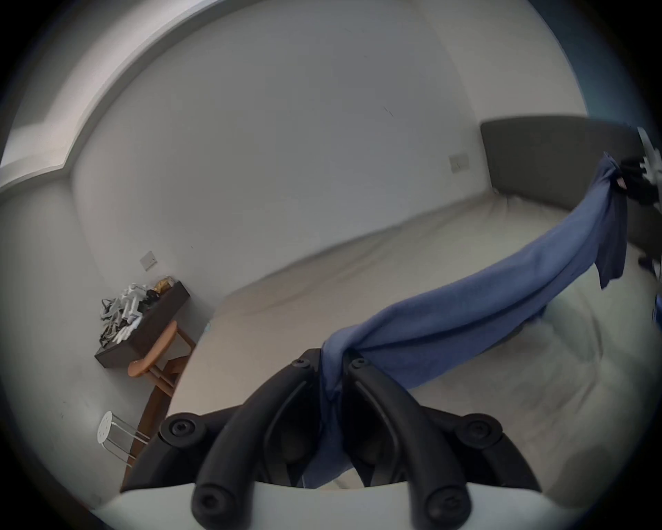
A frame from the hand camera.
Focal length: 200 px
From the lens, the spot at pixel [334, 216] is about 105 centimetres away.
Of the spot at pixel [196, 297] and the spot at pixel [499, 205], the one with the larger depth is the spot at pixel [196, 297].
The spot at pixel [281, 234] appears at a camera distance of 106 centimetres.
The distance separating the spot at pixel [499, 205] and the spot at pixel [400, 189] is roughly 60 centimetres.
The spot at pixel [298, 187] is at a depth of 96 centimetres.
